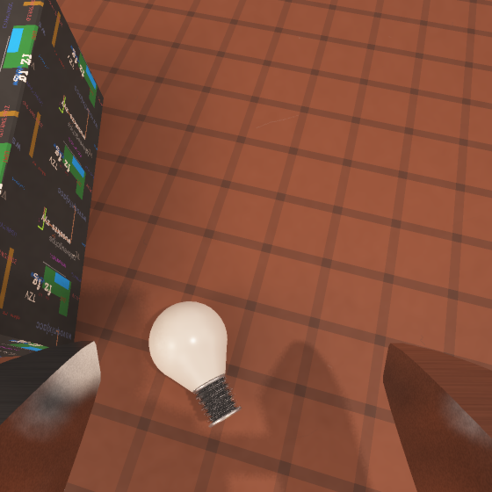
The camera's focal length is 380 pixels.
1. Operator question: how far should I jog the arm left/right and up/down to center on the spot at pixel [465, 74], in inches? Positive means left and up.
[-5.1, 3.1]
2. does the spot at pixel [322, 253] fall within 1.4 inches of gripper tips
no
3. In this picture, the bulb is left of the gripper or right?
left
4. Which horizontal and vertical shift centers the end effector on the spot at pixel [399, 233], in inches? Count left and up as positive.
[-2.9, 0.3]
5. How far must the jaws travel forward to reach the level of the bulb, in inches?
1.0
6. In the direction the gripper is pointing, how far off is the spot at pixel [465, 74], in inches?
6.1
